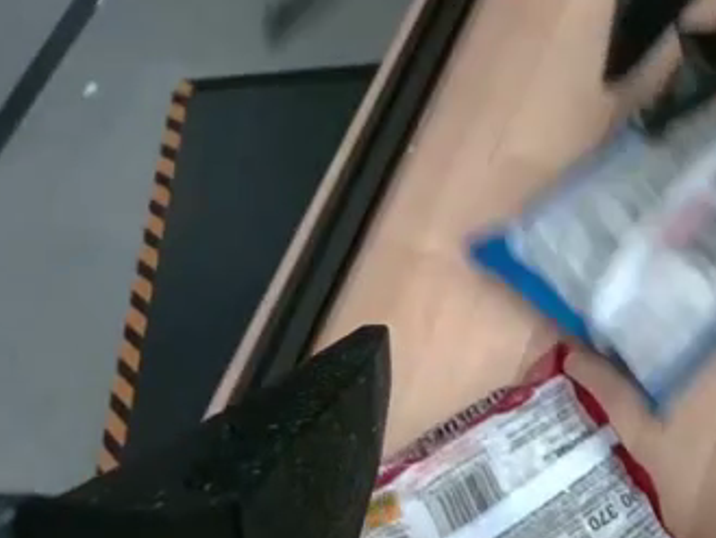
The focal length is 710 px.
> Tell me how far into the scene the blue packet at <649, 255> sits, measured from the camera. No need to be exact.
About 12 inches.
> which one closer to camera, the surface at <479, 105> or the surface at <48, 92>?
The surface at <479, 105>.
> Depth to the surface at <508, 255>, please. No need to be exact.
About 13 inches.
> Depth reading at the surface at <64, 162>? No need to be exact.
About 64 inches.
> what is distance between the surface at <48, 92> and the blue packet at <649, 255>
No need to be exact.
About 66 inches.
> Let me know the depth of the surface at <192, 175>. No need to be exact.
About 58 inches.
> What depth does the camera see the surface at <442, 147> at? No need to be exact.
About 15 inches.
